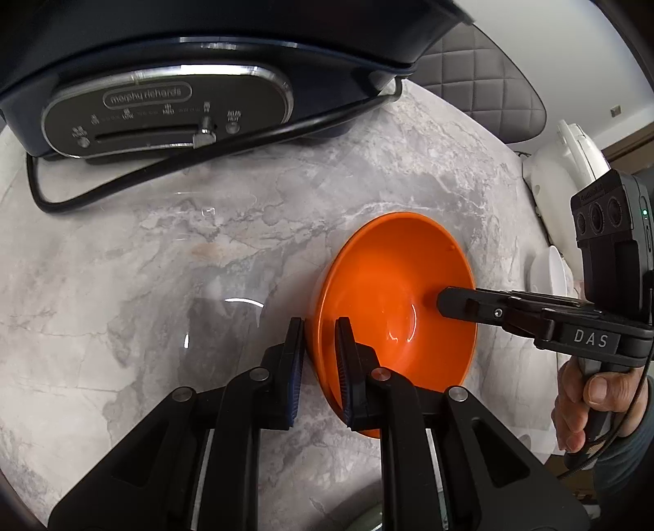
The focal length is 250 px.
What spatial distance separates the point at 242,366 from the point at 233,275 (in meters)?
0.056

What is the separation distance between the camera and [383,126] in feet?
0.758

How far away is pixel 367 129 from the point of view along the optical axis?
0.725 ft

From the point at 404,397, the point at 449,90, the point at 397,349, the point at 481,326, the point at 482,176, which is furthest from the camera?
the point at 449,90

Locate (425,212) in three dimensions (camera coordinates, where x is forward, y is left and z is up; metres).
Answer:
(0.223, -0.101, 0.049)

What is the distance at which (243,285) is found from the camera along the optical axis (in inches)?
5.89

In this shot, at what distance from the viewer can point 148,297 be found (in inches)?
4.95

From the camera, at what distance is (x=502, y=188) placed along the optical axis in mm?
318

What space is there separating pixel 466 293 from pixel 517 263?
0.822 feet

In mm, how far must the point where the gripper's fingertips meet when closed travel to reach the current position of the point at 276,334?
34

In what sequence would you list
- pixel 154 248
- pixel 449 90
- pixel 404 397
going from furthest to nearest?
pixel 449 90 → pixel 154 248 → pixel 404 397

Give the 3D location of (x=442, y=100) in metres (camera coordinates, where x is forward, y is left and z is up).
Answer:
(0.313, -0.198, 0.264)

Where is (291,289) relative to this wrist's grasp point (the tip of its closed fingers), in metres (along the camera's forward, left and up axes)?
(0.030, 0.017, 0.018)

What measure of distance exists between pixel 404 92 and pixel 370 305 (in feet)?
0.969

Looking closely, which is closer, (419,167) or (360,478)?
(360,478)

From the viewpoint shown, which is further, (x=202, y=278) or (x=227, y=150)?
(x=202, y=278)

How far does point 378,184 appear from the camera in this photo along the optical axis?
207 millimetres

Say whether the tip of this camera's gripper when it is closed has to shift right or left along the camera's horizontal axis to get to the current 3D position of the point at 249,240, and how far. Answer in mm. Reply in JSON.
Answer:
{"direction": "left", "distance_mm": 45}

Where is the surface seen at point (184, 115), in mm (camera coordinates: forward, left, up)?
(101, 70, 77)

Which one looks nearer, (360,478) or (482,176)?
(360,478)

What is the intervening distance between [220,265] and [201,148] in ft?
0.238

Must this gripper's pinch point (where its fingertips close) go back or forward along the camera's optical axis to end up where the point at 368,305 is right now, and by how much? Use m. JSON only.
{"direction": "forward", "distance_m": 0.023}

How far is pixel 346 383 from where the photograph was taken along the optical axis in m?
0.078

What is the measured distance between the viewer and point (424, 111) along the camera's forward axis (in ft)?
0.904

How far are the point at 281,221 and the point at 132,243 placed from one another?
0.101 meters

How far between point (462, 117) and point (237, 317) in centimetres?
44.6

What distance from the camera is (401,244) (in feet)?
0.472
